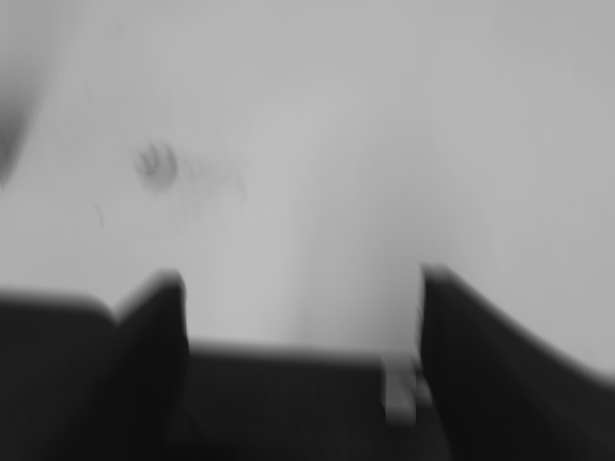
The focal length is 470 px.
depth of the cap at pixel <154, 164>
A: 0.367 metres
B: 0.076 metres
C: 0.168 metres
A: 0.367 metres
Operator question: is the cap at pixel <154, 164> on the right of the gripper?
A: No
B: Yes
A: No
